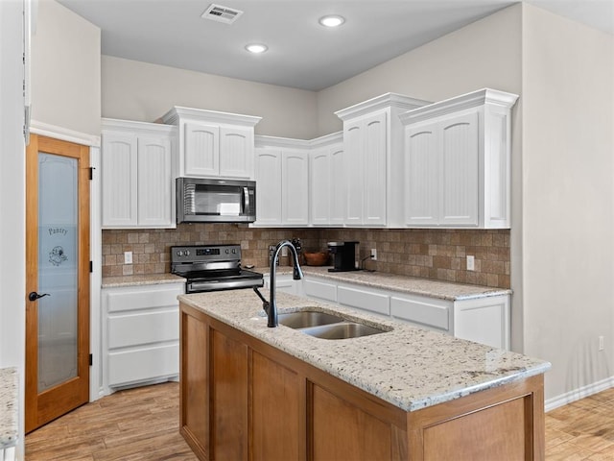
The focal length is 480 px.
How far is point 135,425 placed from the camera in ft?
11.1

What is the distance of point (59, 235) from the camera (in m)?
3.55

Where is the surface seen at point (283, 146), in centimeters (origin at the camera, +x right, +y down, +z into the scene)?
(-26, -92, 524)

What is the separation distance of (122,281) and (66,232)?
0.67m

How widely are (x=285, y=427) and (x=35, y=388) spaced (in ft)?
7.50

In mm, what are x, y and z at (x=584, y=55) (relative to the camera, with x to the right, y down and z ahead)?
(2253, -1420, 3881)

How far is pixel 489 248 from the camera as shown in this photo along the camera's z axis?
375cm

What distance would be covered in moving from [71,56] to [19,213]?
104 inches

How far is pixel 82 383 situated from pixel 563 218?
3993 mm

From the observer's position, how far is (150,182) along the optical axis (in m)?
4.39

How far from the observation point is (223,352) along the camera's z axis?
247cm

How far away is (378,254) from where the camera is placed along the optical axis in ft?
16.3

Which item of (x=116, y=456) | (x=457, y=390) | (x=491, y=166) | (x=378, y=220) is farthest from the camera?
(x=378, y=220)

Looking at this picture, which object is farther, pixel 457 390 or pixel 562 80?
pixel 562 80

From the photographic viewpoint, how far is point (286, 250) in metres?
5.57

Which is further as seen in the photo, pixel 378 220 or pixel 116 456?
pixel 378 220

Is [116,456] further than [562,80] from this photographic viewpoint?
No

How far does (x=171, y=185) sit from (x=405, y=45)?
253 centimetres

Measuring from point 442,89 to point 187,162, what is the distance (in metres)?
2.39

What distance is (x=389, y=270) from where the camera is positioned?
4797mm

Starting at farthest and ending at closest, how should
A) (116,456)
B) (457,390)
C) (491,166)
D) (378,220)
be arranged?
1. (378,220)
2. (491,166)
3. (116,456)
4. (457,390)

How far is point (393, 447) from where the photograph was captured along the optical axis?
1.37m

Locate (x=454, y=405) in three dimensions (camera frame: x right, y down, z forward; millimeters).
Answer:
(438, 521, 1423)
